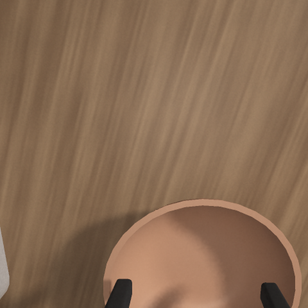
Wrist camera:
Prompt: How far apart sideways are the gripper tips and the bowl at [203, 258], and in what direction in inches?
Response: 0.2in right

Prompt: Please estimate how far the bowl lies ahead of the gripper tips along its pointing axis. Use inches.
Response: 1.1in

